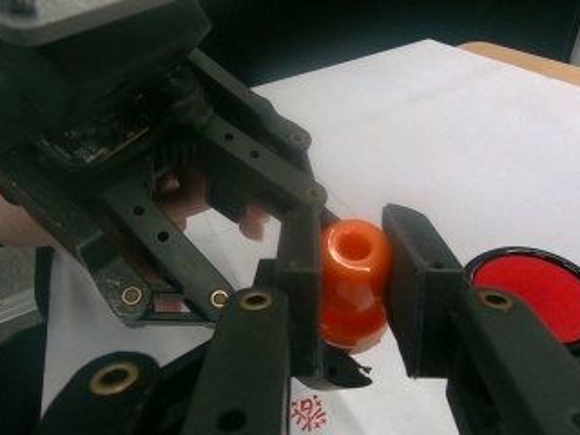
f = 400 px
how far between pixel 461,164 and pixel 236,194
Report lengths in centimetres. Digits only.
22.0
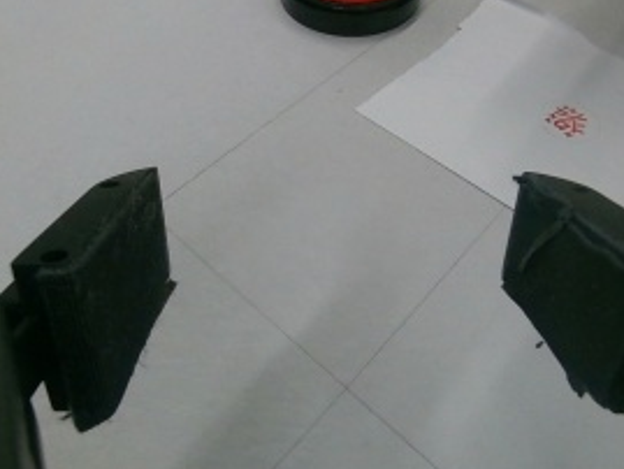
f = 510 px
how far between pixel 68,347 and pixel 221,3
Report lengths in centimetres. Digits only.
21.9
